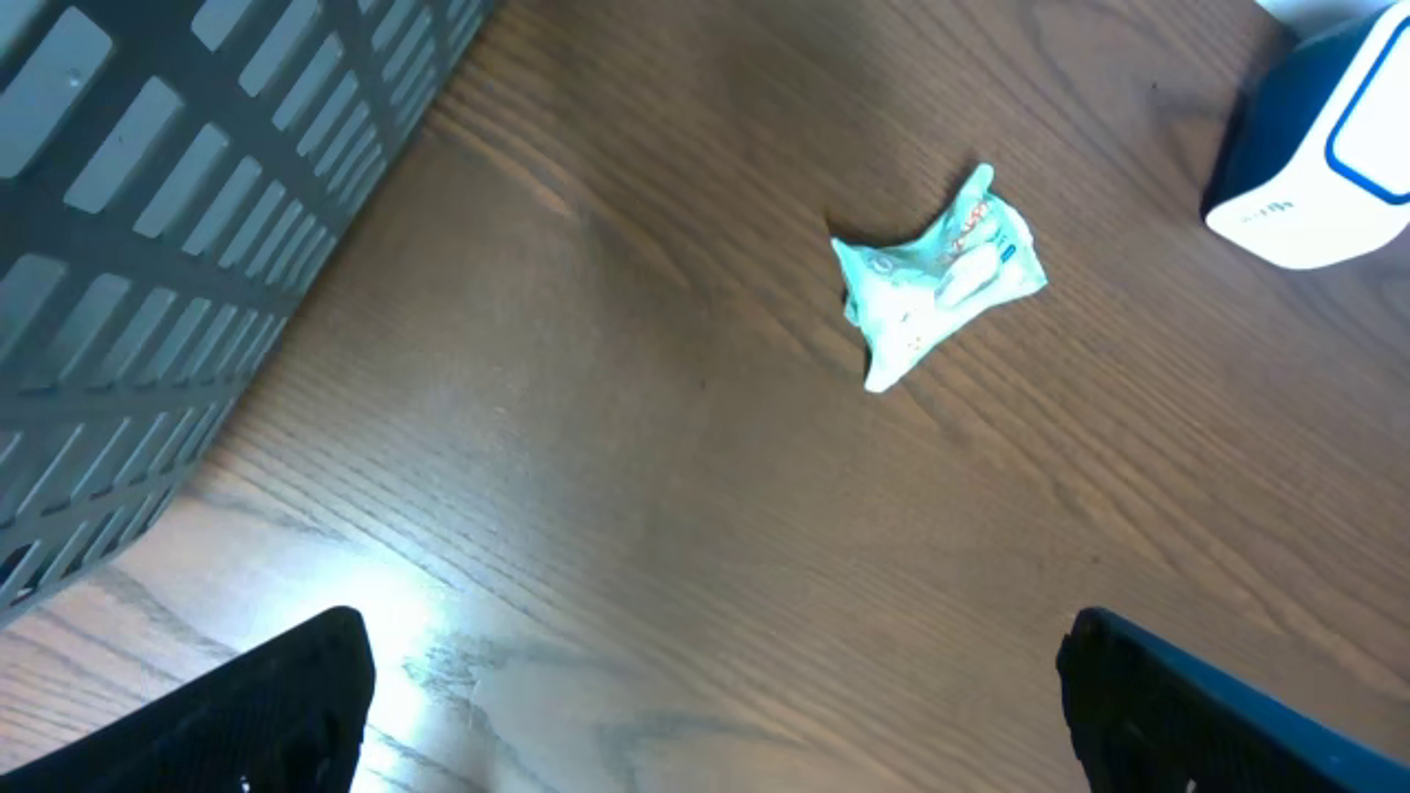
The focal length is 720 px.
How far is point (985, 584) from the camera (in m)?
0.405
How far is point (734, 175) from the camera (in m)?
0.372
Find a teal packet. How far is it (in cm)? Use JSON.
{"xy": [928, 283], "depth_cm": 36.2}
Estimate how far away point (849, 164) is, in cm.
38.7
